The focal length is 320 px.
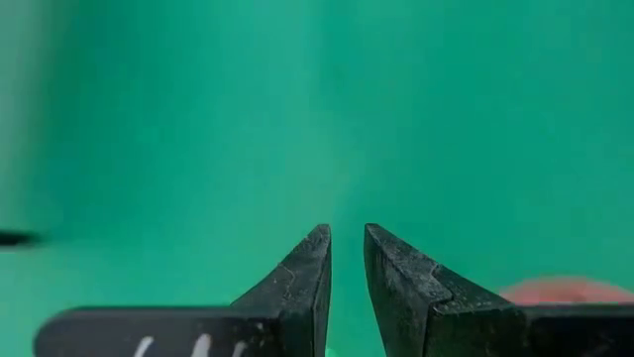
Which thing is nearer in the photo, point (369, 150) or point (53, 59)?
point (369, 150)

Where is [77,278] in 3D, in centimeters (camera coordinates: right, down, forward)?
(-18.7, 7.4, 24.6)

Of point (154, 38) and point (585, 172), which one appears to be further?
point (154, 38)

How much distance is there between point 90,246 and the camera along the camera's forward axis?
0.817 ft

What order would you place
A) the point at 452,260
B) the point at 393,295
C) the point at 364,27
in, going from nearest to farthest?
1. the point at 393,295
2. the point at 452,260
3. the point at 364,27

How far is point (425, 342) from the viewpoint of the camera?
58mm

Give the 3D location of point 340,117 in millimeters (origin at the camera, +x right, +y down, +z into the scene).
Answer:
(16, -50, 248)

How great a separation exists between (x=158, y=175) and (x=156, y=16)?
14.1 centimetres

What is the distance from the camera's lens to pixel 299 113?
25.1 centimetres

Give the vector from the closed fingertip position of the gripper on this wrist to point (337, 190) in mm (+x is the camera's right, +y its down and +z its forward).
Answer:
(3, -12, 130)

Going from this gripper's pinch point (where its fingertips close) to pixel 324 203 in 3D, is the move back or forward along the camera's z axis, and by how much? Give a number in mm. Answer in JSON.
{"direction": "forward", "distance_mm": 129}

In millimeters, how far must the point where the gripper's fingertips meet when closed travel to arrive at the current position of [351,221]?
126

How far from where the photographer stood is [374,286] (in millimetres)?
88

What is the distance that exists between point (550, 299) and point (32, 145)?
41.6cm

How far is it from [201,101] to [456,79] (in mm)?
202

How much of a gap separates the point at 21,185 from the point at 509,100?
39.5cm

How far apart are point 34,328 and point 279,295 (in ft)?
0.96

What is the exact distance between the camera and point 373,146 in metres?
0.24

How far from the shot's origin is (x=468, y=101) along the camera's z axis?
241 millimetres

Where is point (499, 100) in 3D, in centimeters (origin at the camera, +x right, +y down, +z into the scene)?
(13.5, -6.1, 23.9)

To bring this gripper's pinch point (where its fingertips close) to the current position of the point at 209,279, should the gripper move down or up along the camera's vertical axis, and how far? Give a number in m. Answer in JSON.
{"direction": "down", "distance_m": 0.053}

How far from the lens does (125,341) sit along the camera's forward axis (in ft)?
0.12

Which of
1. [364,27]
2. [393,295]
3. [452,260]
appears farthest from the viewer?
[364,27]

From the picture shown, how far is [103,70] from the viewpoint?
10.72 inches

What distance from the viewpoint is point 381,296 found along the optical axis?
0.270 ft

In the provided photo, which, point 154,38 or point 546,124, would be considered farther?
point 154,38

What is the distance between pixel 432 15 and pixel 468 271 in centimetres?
19.8
